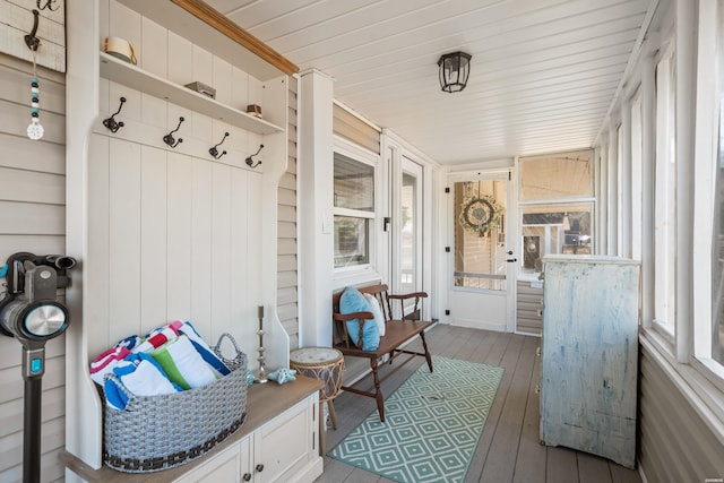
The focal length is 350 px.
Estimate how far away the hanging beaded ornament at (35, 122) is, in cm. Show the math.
Edge pixels: (35, 51), (35, 140)
Real size ≈ 28.6 cm
Size in pixels = 140 - 51 = 89 px
Depth = focal length · real size / size in pixels = 350 · 28.6 / 89 = 112.5 cm
